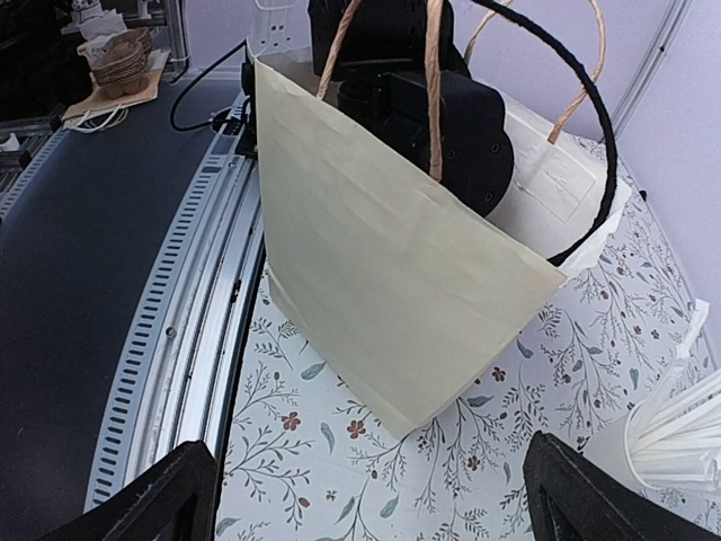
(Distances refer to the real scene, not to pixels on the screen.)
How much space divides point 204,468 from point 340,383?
0.287 meters

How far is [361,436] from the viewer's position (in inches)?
13.54

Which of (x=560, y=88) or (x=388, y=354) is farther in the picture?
(x=560, y=88)

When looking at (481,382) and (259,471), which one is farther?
(481,382)

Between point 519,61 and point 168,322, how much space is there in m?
0.802

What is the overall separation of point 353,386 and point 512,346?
197mm

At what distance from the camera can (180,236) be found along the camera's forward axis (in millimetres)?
454

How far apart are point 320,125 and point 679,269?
2.346ft

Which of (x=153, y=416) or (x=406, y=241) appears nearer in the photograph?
(x=406, y=241)

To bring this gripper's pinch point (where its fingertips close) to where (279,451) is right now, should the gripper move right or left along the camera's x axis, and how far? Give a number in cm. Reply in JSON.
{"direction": "left", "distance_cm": 7.8}

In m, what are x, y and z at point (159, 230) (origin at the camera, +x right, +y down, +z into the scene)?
(-0.266, -0.049, 0.455)

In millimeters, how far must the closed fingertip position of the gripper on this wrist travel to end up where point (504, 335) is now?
104

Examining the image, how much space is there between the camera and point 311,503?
0.988 feet

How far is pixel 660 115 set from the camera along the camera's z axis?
0.609m

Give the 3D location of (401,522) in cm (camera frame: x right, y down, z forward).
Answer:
(3.6, 23.3, 29.8)

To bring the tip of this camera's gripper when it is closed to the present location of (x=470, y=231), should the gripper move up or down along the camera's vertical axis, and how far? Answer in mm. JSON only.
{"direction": "up", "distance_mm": 67}

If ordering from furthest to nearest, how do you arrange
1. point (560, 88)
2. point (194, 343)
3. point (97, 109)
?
point (560, 88) → point (97, 109) → point (194, 343)

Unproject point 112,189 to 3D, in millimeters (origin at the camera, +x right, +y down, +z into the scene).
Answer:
(-378, -118, 488)

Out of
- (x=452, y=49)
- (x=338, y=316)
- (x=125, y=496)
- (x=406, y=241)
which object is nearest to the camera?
(x=125, y=496)

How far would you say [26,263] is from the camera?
1.294ft

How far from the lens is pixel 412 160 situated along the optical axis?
173 millimetres

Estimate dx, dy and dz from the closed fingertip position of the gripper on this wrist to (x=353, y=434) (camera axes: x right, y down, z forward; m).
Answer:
(-0.010, 0.107, 0.251)

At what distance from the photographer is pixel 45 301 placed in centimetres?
37.0

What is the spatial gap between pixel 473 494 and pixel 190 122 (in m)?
0.689

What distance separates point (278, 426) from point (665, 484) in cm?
35.5

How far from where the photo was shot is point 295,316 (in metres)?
0.368

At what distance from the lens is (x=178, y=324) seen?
385 mm
